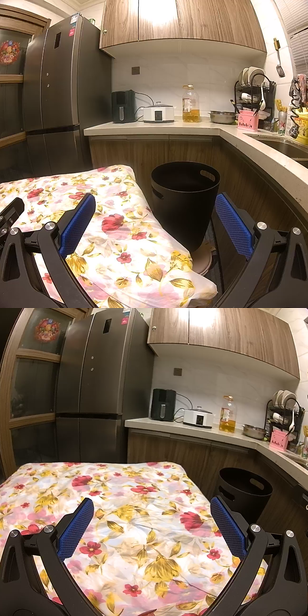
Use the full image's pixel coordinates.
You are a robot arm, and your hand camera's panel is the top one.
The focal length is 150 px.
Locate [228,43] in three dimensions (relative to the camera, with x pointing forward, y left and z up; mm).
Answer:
(852, -629, 934)

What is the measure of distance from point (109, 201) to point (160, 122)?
85.7 cm

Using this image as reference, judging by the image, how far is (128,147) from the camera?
1.027 m

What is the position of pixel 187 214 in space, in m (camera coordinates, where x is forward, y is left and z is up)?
(0.376, -0.092, -0.167)

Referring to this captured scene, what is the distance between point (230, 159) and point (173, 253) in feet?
2.085

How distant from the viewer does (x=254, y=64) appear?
3.454ft

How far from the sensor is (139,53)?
1239 millimetres

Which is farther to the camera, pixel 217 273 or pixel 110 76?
pixel 110 76

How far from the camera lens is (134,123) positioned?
1.242 metres

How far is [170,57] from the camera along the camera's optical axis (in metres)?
1.267

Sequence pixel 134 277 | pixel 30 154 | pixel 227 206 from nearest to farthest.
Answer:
1. pixel 227 206
2. pixel 134 277
3. pixel 30 154

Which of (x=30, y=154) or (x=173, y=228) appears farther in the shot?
(x=30, y=154)

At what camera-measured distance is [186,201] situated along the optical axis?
0.358 meters

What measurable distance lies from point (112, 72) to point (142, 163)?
1096 millimetres

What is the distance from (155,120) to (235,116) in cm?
71.5

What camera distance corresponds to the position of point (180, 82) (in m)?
1.340

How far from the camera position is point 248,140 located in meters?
0.536
